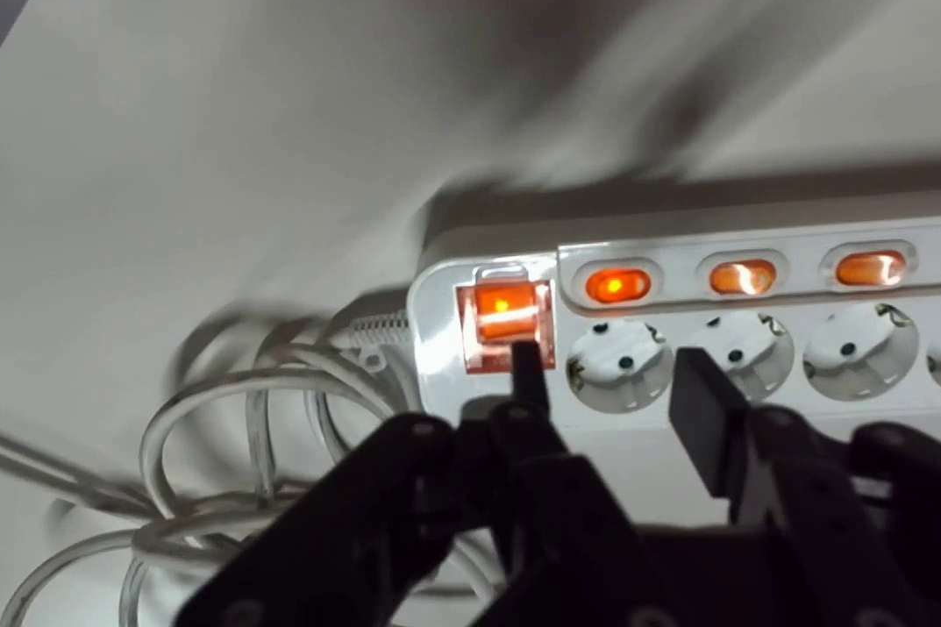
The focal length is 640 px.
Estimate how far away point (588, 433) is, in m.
0.289
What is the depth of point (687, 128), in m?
0.235
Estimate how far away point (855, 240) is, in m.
0.214
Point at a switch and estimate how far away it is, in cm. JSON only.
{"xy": [619, 285], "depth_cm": 22.3}
